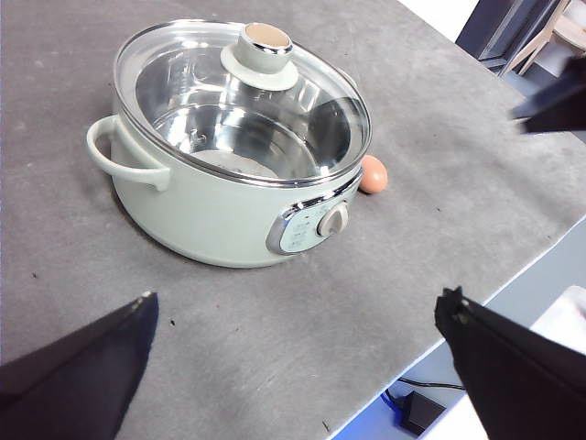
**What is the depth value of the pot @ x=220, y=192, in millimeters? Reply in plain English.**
Along the camera's viewing axis, the pot @ x=220, y=192 is 325 mm out.

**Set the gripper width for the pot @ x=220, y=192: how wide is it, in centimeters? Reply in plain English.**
The span of the pot @ x=220, y=192 from edge to edge is 22.1 cm.

